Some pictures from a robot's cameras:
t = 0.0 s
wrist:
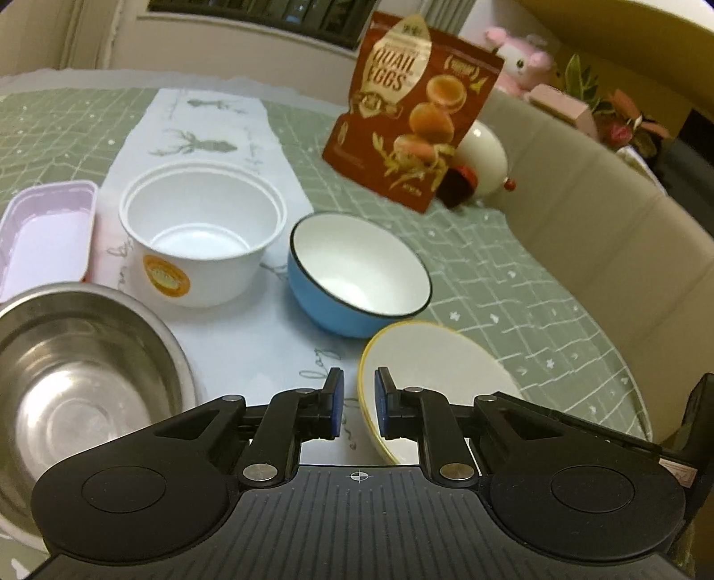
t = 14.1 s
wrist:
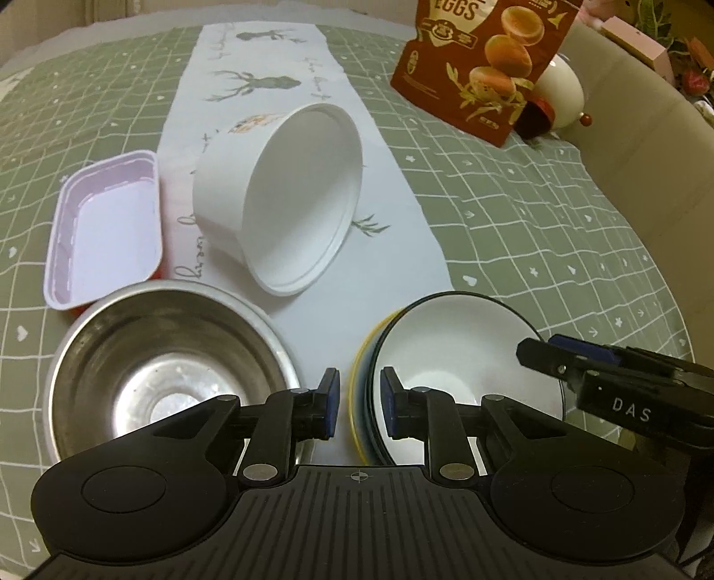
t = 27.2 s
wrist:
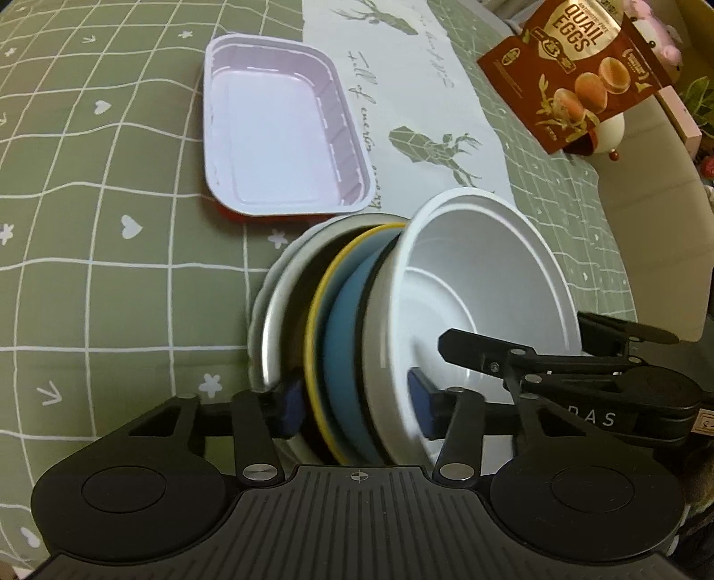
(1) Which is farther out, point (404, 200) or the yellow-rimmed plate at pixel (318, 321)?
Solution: That would be point (404, 200).
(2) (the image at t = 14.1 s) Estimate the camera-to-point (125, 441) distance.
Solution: It's about 6.0 cm away.
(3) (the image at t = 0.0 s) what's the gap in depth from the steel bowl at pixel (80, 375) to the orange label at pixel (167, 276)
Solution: Around 5.6 cm deeper.
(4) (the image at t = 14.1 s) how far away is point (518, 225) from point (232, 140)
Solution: Estimated: 36.8 cm.
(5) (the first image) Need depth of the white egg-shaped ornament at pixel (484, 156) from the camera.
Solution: Around 67.2 cm.
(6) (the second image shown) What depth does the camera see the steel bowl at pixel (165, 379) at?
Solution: About 21.0 cm from the camera.
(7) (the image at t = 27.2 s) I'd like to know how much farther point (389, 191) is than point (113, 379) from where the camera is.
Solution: That's about 14.7 cm.
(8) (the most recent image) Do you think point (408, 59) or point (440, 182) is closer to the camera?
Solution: Point (440, 182) is nearer the lens.
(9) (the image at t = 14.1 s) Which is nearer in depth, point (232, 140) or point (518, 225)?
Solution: Point (232, 140).
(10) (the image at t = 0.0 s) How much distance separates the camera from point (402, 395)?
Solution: 10.8 cm or so.
